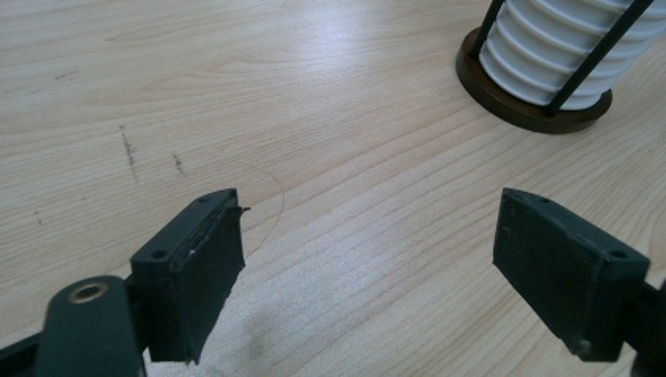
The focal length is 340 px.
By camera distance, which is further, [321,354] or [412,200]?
[412,200]

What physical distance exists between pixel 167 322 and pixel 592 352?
86 mm

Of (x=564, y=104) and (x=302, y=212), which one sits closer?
(x=302, y=212)

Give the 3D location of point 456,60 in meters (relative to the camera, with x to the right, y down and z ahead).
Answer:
(0.090, -0.094, 0.248)

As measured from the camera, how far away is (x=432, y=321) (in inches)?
5.82

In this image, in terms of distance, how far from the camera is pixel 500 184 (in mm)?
193

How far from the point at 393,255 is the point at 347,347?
0.154 ft

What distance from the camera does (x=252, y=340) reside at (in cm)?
13.6

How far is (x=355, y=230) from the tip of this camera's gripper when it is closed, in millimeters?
56

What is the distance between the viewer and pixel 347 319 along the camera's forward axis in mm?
145

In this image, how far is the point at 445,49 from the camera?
26.0 cm

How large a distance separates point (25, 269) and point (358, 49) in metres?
0.23

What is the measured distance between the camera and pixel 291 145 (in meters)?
0.19

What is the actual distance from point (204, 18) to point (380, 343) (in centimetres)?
24.5

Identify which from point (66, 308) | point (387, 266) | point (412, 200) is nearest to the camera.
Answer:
point (66, 308)

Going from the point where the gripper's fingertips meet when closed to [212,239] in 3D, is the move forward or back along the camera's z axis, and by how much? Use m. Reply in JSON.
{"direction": "back", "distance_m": 0.034}

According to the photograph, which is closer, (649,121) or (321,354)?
(321,354)

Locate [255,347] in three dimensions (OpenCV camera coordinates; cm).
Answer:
(-3.1, 6.3, 13.5)

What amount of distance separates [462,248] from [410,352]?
2.25 inches

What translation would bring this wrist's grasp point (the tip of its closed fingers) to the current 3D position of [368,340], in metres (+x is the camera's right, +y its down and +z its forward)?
(0.005, 0.055, 0.027)

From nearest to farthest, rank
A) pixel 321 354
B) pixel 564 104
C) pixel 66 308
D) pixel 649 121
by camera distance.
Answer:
1. pixel 66 308
2. pixel 321 354
3. pixel 564 104
4. pixel 649 121

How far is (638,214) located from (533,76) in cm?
9.9

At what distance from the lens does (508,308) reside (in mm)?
154

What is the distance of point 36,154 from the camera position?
0.17 m

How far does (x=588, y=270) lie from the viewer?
6.7cm

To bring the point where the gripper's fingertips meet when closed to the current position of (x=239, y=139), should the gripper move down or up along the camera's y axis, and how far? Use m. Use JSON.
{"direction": "up", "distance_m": 0.035}

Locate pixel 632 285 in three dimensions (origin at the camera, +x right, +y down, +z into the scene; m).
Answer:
(0.057, 0.018, 0.064)
